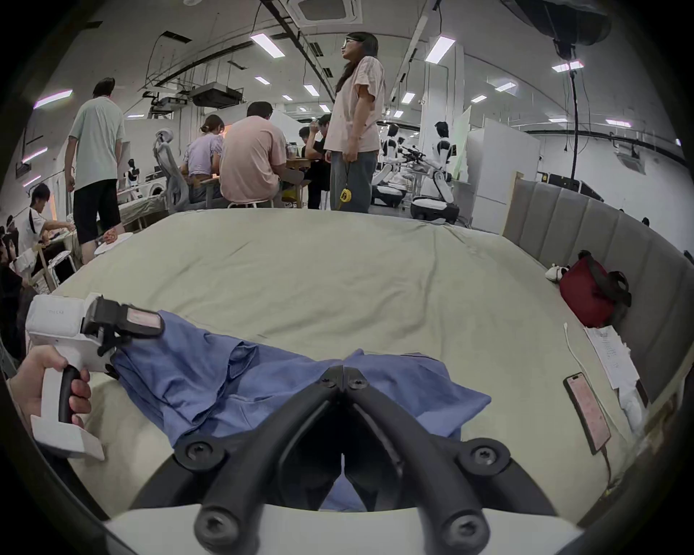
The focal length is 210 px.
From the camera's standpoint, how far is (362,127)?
886 mm

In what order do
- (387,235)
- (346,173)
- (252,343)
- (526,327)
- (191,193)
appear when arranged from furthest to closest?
(191,193)
(346,173)
(387,235)
(526,327)
(252,343)

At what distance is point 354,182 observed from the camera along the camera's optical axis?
3.510 ft

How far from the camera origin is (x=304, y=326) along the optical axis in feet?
1.01

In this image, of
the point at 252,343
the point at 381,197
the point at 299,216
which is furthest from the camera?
the point at 381,197

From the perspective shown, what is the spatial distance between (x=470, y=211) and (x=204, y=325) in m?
3.41

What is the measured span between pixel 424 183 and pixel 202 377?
4138mm

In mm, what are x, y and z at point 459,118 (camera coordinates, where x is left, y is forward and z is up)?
(-2063, 2635, 2910)

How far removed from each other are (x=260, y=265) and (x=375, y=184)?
11.951ft

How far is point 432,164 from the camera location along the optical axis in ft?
7.75

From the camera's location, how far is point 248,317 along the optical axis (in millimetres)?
313

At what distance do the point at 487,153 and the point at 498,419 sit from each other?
3.31 m

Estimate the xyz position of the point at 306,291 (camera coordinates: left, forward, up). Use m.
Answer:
(0.077, 0.389, -0.025)

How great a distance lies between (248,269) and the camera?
0.44 m

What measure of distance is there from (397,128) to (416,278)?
12.426 ft

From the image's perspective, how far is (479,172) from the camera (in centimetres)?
235.5

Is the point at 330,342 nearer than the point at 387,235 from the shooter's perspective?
Yes

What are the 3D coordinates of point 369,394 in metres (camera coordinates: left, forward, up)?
(-0.010, 0.079, -0.050)

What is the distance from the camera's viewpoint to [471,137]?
245.9cm

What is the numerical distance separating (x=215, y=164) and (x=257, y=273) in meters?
1.64

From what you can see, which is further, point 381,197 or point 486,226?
point 381,197

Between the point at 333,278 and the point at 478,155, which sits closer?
the point at 333,278

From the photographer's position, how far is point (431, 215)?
2.67 metres
